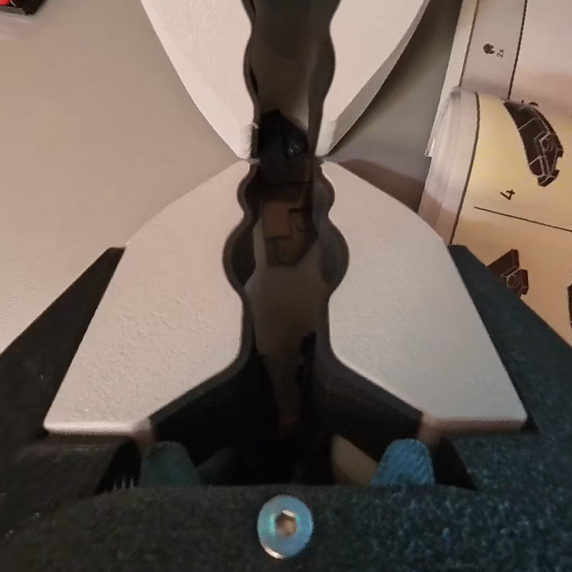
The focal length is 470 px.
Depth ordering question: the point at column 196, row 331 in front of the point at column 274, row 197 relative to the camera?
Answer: Yes.
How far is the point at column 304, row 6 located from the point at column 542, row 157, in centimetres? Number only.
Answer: 9.0
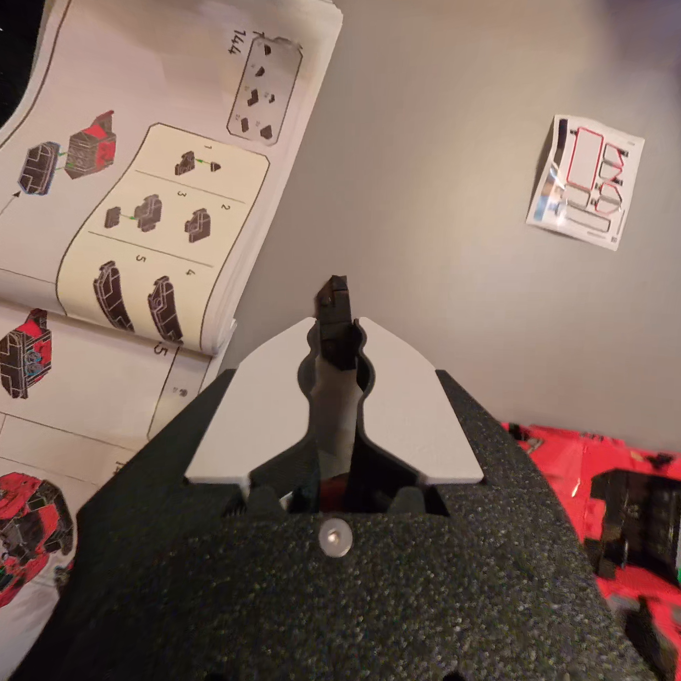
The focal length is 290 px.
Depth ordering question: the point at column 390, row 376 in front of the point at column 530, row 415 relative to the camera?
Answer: Yes.
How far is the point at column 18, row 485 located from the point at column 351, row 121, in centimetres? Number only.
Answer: 24.2
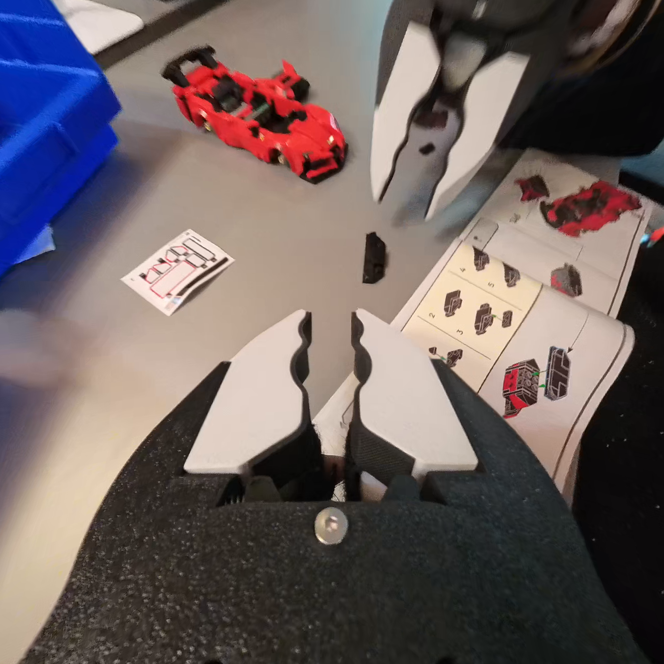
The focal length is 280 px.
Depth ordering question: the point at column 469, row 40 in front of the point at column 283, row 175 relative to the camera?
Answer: Yes.
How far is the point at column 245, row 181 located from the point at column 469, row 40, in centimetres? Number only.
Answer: 19.1
